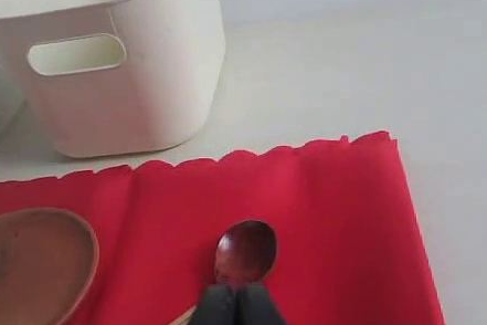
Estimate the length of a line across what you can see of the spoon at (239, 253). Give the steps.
Actual size ≈ 3.9 cm
Opposite edges: (215, 253), (276, 253)
Size in pixels = 276 - 215 = 61 px
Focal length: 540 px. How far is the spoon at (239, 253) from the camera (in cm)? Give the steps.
Depth = focal length * actual size / size in pixels = 540 * 3.9 / 61 = 34.5 cm
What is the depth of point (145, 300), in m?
0.347
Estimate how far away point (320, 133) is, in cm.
45.9
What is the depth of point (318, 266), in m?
0.337
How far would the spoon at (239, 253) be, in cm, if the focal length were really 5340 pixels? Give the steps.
Depth = focal length * actual size / size in pixels = 5340 * 3.9 / 61 = 341.4 cm
